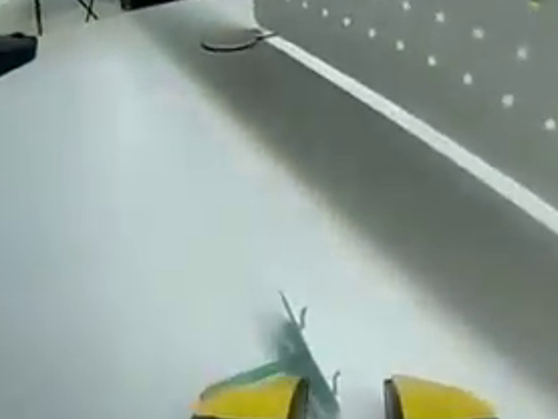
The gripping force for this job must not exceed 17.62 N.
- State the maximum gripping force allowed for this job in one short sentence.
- The maximum gripping force allowed is 17.62 N.
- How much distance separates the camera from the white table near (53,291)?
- 6.4 in
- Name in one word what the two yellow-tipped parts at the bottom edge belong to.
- Gripper
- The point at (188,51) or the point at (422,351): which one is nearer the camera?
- the point at (422,351)
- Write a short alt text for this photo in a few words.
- Gripper over green piece on white surface
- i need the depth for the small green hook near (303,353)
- 5.6 in
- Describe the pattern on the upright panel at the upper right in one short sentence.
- It has rows of small, light dots on a grey background.
